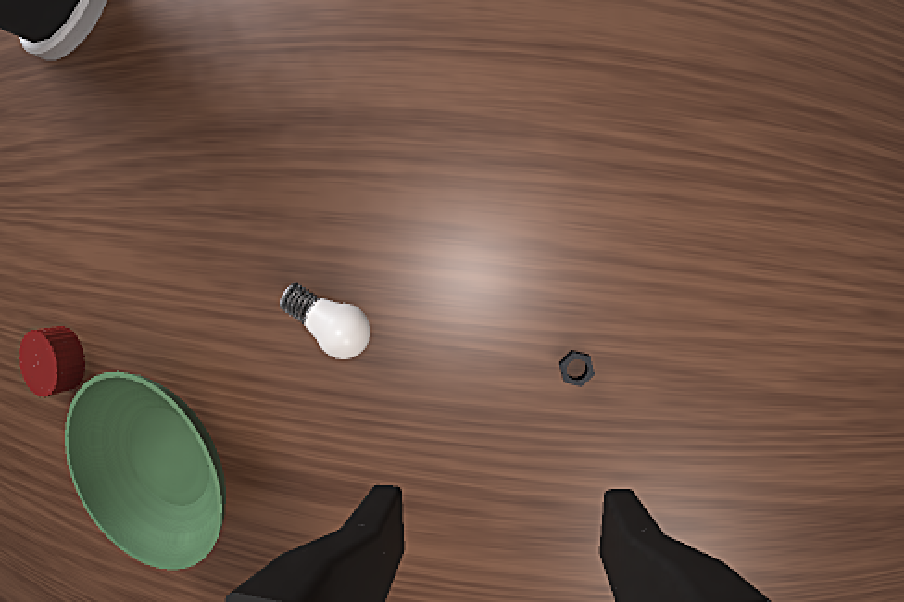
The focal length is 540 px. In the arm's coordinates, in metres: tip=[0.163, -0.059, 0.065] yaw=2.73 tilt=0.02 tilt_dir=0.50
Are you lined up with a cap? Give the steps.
Cap: pixel (52, 360)
Where the gripper would land: (506, 413)
Error right in the image ≈ -0.287 m
Error up in the image ≈ 0.015 m
Image right, in the arm's axes = (cos(yaw), sin(yaw)) = (cos(2.73), sin(2.73)) = (-0.916, 0.400)
Image up, in the arm's axes = (-sin(yaw), cos(yaw)) = (-0.400, -0.916)
Move = error right · image right + error up · image up = -0.287 · (-0.916, 0.400) + 0.015 · (-0.400, -0.916) = (0.257, -0.129) m
Goal = tip + move = (0.163, -0.059) + (0.257, -0.129) = (0.420, -0.188) m
Length of the move = √(0.257² + (-0.129)²) = 0.288 m
Lined up (within 0.02 m)? 0.288 ≥ 0.02, so no
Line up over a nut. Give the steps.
Nut: pixel (577, 378)
Where the gripper would land: (506, 413)
Error right in the image ≈ 0.035 m
Error up in the image ≈ 0.020 m
Image right, in the arm's axes = (cos(yaw), sin(yaw)) = (cos(2.73), sin(2.73)) = (-0.916, 0.400)
Image up, in the arm's axes = (-sin(yaw), cos(yaw)) = (-0.400, -0.916)
Move = error right · image right + error up · image up = 0.035 · (-0.916, 0.400) + 0.020 · (-0.400, -0.916) = (-0.040, -0.004) m
Goal = tip + move = (0.163, -0.059) + (-0.040, -0.004) = (0.123, -0.063) m
Length of the move = √((-0.040)² + (-0.004)²) = 0.040 m
Already lined up (within 0.02 m)? 0.040 ≥ 0.02, so no
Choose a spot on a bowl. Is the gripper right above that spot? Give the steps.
Bowl: pixel (145, 469)
Where the gripper would land: (506, 413)
Error right in the image ≈ -0.233 m
Error up in the image ≈ -0.056 m
Image right, in the arm's axes = (cos(yaw), sin(yaw)) = (cos(2.73), sin(2.73)) = (-0.916, 0.400)
Image up, in the arm's axes = (-sin(yaw), cos(yaw)) = (-0.400, -0.916)
Move = error right · image right + error up · image up = -0.233 · (-0.916, 0.400) + (-0.056) · (-0.400, -0.916) = (0.236, -0.042) m
Goal = tip + move = (0.163, -0.059) + (0.236, -0.042) = (0.399, -0.101) m
Length of the move = √(0.236² + (-0.042)²) = 0.240 m
Lined up (within 0.02 m)? 0.240 ≥ 0.02, so no
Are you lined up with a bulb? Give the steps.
Bulb: pixel (328, 321)
Where the gripper would land: (506, 413)
Error right in the image ≈ -0.087 m
Error up in the image ≈ 0.049 m
Image right, in the arm's axes = (cos(yaw), sin(yaw)) = (cos(2.73), sin(2.73)) = (-0.916, 0.400)
Image up, in the arm's axes = (-sin(yaw), cos(yaw)) = (-0.400, -0.916)
Move = error right · image right + error up · image up = -0.087 · (-0.916, 0.400) + 0.049 · (-0.400, -0.916) = (0.060, -0.080) m
Goal = tip + move = (0.163, -0.059) + (0.060, -0.080) = (0.223, -0.139) m
Length of the move = √(0.060² + (-0.080)²) = 0.100 m
Lined up (within 0.02 m)? 0.100 ≥ 0.02, so no
